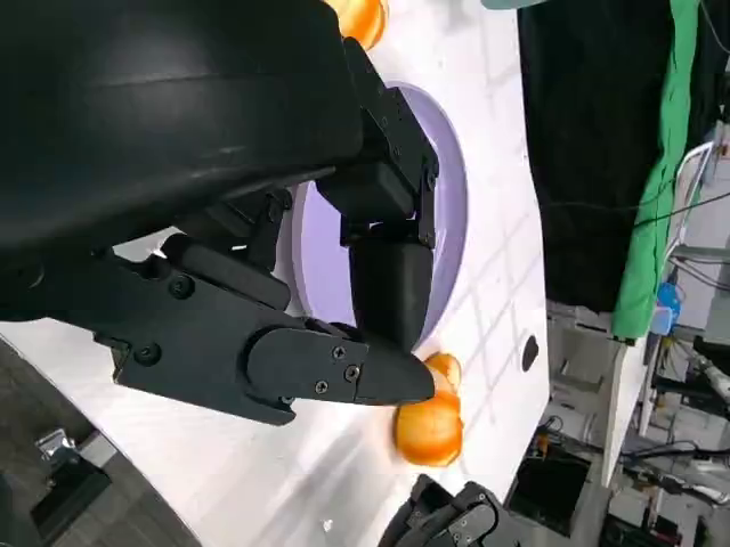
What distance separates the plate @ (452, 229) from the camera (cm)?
Approximately 39.2 cm
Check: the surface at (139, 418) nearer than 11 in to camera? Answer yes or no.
Yes
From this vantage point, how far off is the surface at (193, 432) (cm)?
Approximately 24.0 cm
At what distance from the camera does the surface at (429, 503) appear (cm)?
Approximately 30.8 cm
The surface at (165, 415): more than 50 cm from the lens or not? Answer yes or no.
No
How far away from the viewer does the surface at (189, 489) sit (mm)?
Approximately 244 mm
